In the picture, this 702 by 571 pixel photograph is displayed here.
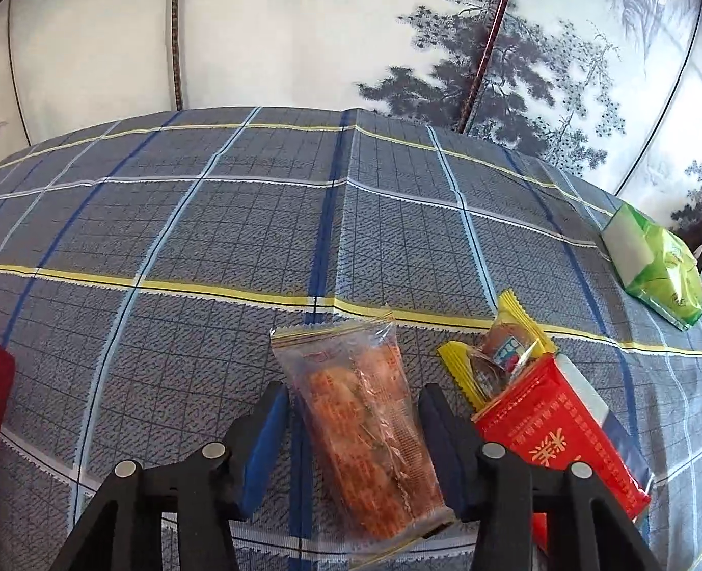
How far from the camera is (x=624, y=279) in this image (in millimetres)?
214

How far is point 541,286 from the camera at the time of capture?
0.193 meters

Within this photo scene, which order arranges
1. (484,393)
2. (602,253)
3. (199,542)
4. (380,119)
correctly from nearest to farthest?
(199,542) → (484,393) → (602,253) → (380,119)

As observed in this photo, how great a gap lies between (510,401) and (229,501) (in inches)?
4.43

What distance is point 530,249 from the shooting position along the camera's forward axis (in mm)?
217

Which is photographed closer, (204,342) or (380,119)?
(204,342)

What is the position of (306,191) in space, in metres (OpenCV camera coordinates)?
(-0.032, -0.067, 0.216)

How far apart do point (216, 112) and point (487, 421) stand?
0.395m

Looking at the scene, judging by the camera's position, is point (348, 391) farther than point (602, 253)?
No

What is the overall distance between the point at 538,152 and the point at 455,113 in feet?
0.651

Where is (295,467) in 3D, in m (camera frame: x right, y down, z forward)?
(-0.022, 0.070, 0.105)

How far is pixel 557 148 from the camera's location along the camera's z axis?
0.485 m

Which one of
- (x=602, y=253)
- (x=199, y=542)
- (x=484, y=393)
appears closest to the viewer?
(x=199, y=542)

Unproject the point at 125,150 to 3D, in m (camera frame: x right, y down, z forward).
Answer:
(-0.236, -0.148, 0.246)

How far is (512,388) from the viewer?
0.118m

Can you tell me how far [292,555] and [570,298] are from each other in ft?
0.765

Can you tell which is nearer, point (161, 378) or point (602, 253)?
point (161, 378)

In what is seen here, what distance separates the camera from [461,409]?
130 millimetres

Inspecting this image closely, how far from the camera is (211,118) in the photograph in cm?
29.9

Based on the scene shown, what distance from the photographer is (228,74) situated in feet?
1.335

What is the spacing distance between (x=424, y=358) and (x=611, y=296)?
0.645 ft

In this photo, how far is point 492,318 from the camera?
16.6 cm

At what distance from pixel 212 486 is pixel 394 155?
0.927 ft
